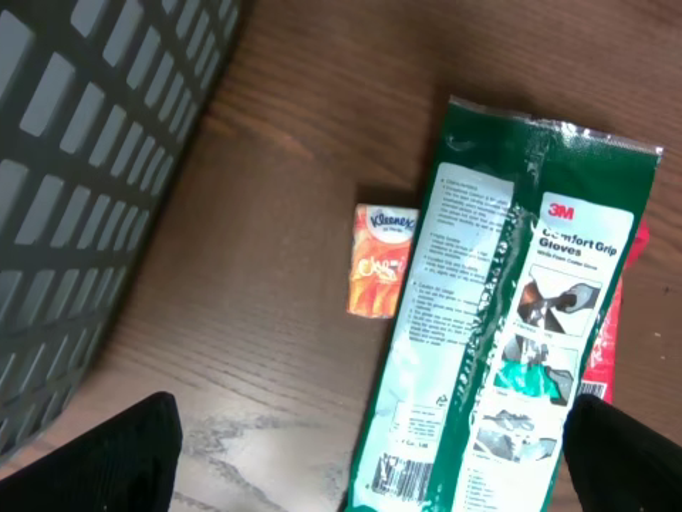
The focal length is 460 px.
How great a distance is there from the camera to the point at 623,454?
7.3cm

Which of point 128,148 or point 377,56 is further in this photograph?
point 377,56

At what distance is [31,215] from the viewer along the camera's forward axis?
0.169 metres

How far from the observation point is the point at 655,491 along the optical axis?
0.065 metres

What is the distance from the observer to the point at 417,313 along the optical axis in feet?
0.989

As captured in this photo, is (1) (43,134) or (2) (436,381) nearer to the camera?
(1) (43,134)

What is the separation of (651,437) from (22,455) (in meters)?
0.381

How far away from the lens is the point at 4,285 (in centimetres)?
17.1

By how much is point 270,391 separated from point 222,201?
14.0 centimetres

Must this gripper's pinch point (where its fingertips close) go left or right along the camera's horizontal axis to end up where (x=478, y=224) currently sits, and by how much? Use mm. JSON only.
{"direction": "right", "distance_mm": 84}

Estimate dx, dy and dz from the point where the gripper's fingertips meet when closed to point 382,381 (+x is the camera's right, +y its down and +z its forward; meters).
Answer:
(0.023, 0.050, 0.211)

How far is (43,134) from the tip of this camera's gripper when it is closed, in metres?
0.140

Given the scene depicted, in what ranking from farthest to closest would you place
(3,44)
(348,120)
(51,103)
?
(348,120)
(51,103)
(3,44)

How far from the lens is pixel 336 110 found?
1.126 feet

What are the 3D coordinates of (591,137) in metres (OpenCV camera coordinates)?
(0.163, -0.077, 0.289)

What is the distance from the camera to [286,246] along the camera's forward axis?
0.336 m

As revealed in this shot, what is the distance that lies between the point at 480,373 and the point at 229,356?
0.570 feet

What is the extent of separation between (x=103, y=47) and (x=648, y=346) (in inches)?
15.37

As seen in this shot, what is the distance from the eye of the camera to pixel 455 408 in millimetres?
303

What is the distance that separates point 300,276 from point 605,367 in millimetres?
220

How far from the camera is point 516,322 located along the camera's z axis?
294 mm

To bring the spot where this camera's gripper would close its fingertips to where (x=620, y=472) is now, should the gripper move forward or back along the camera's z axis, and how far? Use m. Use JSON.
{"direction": "back", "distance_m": 0.021}

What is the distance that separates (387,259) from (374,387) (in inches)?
3.77

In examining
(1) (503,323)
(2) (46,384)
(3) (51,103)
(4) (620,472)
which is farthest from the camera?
(1) (503,323)

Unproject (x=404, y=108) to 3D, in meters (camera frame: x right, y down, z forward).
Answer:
(0.048, -0.110, 0.345)

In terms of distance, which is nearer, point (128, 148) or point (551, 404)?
point (128, 148)

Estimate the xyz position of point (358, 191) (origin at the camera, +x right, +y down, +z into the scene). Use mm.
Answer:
(14, -47, 340)
